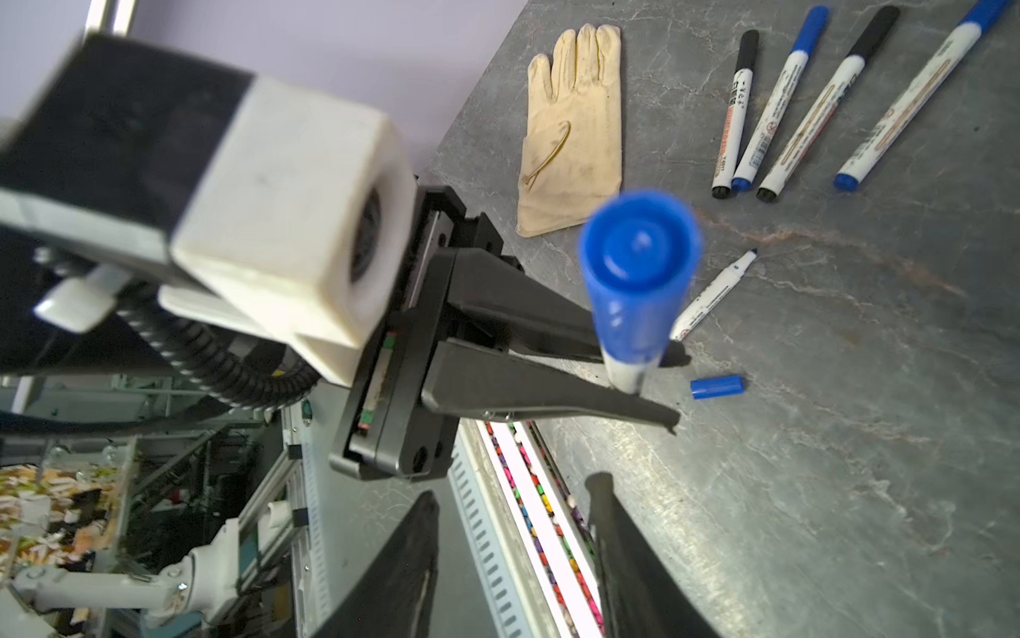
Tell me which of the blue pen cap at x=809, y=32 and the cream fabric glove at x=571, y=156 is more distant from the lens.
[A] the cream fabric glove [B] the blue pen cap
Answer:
[A]
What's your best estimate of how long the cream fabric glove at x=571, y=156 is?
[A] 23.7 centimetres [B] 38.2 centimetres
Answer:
[A]
